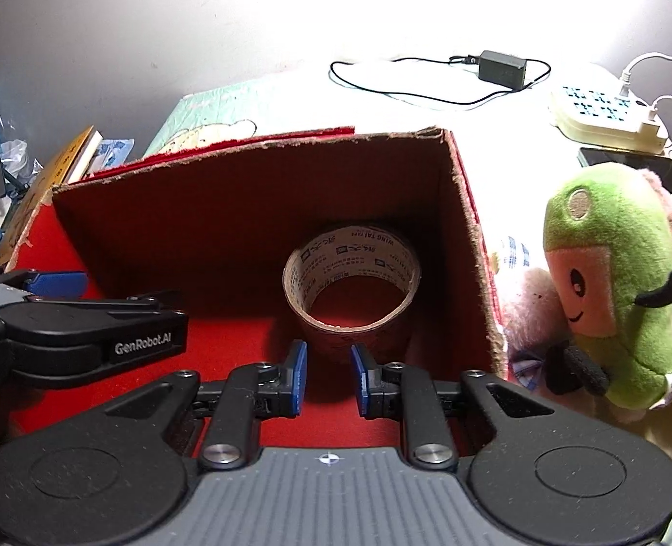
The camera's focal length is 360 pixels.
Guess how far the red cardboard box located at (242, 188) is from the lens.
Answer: 8.7 inches or so.
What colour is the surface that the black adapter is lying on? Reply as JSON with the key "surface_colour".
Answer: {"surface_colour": "white"}
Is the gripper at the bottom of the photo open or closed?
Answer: It is open.
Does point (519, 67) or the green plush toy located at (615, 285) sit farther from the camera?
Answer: Point (519, 67), by depth.
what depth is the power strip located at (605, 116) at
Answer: 12.5 inches or so.
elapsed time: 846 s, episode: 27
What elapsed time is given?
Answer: 846 s
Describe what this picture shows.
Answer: A black gripper with blue-tipped fingers reaches into a red cardboard box holding a cardboard ring like a tape roll core, with plush toys, a power strip and a black adapter with a cable nearby.
